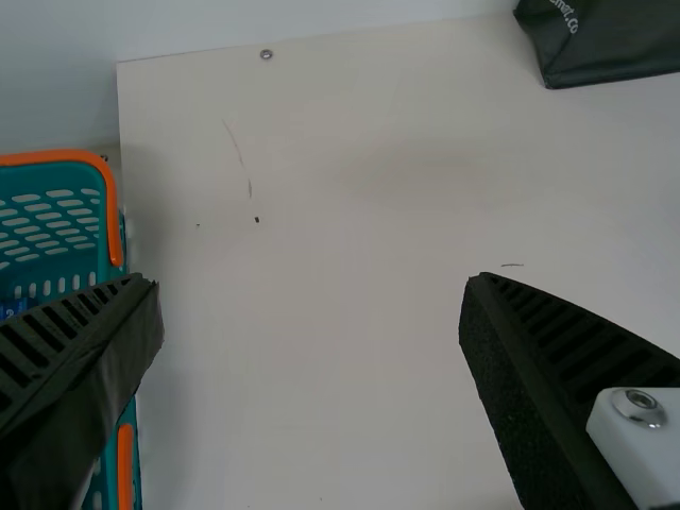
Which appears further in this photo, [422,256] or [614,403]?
[422,256]

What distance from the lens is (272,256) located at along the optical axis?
1.318ft

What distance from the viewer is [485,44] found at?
0.498 metres

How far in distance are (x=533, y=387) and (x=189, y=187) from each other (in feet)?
1.329

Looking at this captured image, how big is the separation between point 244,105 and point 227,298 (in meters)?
0.215

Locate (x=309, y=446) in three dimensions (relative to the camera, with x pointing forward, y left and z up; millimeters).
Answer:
(348, 26, -167)

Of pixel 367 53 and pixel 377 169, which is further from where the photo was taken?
pixel 367 53

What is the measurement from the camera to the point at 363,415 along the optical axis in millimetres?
357

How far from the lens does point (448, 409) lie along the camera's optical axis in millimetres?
361

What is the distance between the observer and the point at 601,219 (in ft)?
1.396

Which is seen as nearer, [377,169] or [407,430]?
[407,430]

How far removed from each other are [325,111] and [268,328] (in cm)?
24.4

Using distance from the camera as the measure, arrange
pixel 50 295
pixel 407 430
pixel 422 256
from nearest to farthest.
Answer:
pixel 407 430
pixel 422 256
pixel 50 295

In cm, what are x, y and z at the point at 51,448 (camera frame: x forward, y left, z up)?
(6.9, 4.8, -3.3)

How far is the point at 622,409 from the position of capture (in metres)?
0.063

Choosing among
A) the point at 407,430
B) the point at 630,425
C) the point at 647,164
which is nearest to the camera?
the point at 630,425

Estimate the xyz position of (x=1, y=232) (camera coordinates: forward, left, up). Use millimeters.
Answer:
(457, 377, 18)

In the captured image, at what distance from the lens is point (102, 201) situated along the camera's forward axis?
351mm

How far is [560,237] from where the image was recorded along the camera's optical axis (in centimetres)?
41.8

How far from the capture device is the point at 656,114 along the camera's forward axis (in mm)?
468

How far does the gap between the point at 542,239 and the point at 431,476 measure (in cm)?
24.8

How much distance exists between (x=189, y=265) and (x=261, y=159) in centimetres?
13.1

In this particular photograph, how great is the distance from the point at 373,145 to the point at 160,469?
36.2 cm
